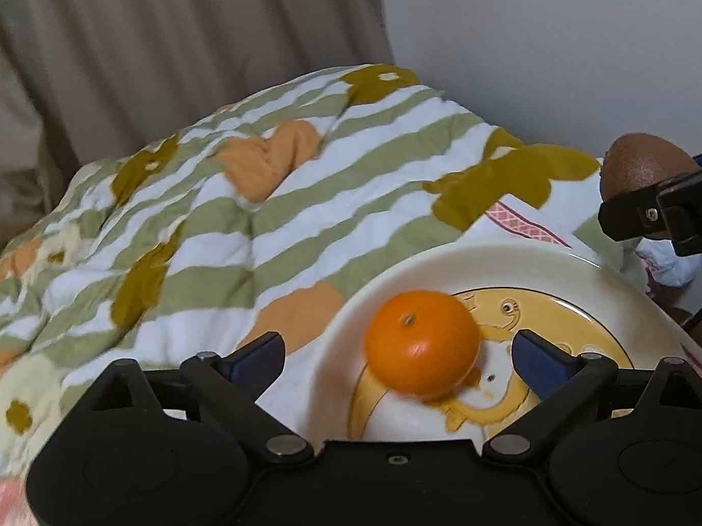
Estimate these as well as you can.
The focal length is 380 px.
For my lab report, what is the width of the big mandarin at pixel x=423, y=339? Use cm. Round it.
The big mandarin at pixel x=423, y=339 is roughly 6 cm across.
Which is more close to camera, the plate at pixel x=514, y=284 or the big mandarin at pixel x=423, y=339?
Of the two, the plate at pixel x=514, y=284 and the big mandarin at pixel x=423, y=339, the one nearest the camera is the big mandarin.
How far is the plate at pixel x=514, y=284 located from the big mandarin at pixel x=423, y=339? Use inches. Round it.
The vector from the plate at pixel x=514, y=284 to the big mandarin at pixel x=423, y=339 has a length of 3 in.
